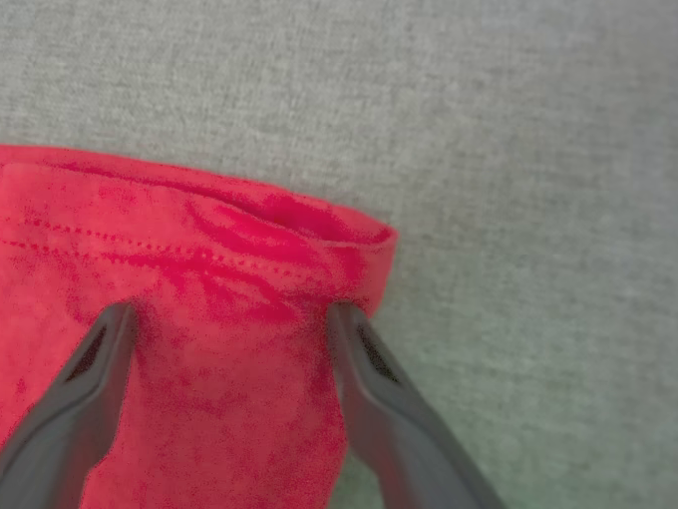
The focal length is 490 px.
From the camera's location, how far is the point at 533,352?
0.119 meters

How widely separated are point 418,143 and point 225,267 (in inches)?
2.25

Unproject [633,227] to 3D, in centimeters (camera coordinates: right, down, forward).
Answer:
(6.7, -0.6, 13.0)

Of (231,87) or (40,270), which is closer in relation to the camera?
(40,270)

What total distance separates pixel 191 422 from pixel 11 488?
5.2 centimetres

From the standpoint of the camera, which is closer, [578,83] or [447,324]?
[447,324]

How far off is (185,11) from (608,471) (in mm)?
154

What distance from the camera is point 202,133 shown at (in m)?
0.126

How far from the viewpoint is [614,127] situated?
0.450ft

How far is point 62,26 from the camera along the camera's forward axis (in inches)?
5.18

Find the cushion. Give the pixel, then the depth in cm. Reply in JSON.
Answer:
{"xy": [585, 135], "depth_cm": 13.6}

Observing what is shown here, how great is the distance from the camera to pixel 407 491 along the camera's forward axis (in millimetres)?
72

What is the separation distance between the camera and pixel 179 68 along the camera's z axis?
0.131m

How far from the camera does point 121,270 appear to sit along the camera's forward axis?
4.39 inches

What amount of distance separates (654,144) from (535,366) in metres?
0.063

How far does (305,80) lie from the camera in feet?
0.435

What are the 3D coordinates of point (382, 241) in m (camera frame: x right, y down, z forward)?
(0.010, -0.003, 0.119)
